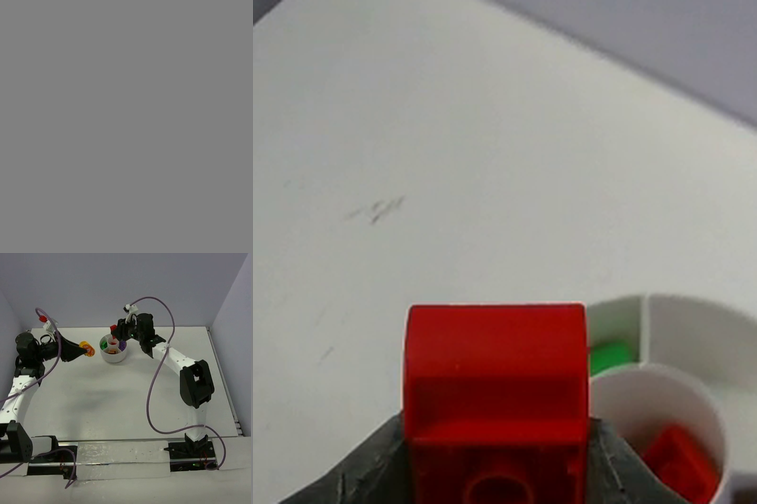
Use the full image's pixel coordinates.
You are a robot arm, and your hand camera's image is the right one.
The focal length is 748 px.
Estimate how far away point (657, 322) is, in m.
0.302
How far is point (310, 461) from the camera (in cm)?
41.3
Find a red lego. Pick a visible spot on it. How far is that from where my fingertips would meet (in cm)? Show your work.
Where the fingertips would meet: at (499, 435), depth ≈ 14.9 cm
Red lego: at (496, 442), depth ≈ 12.5 cm
Forward = object depth − fingertip depth = 12.5 − 14.9 = -2.4 cm
Right of the fingertips ≈ 0.0 cm
Down from the fingertips ≈ -0.2 cm
Straight-line distance = √(forward² + right² + down²) = √((-2.4)² + 0.0² + (-0.2)²) = 2.4 cm
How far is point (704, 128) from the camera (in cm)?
44.6
